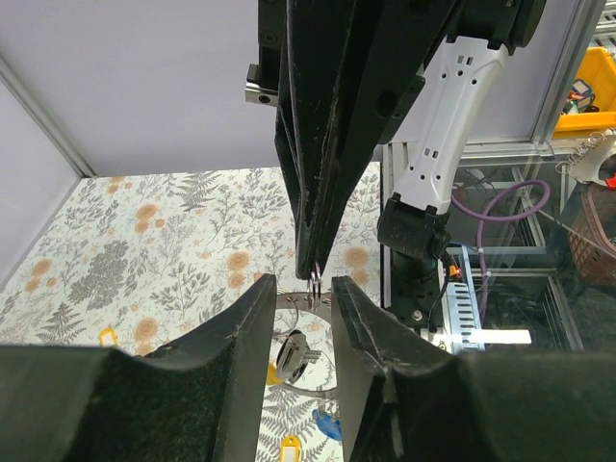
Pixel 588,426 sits 30 mm from the camera.
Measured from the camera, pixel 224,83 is 717 mm away.
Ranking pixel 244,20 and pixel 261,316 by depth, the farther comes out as pixel 244,20.
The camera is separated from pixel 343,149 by 140 mm.
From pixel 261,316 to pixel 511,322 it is 502 mm.
